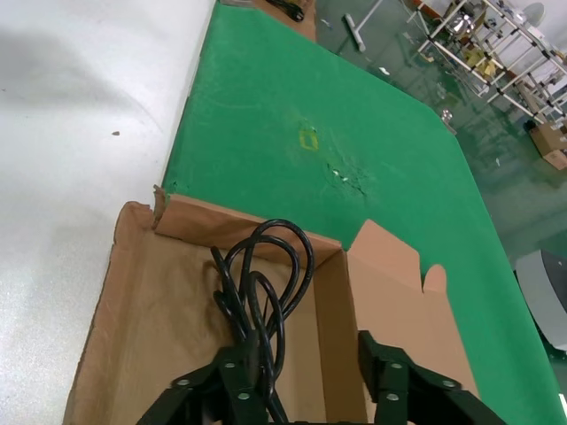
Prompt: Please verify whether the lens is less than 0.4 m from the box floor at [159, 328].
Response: yes

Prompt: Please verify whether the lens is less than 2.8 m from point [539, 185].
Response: no

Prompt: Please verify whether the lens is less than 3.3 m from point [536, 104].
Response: no

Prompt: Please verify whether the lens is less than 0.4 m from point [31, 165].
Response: yes

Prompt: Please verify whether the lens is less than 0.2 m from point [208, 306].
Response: no

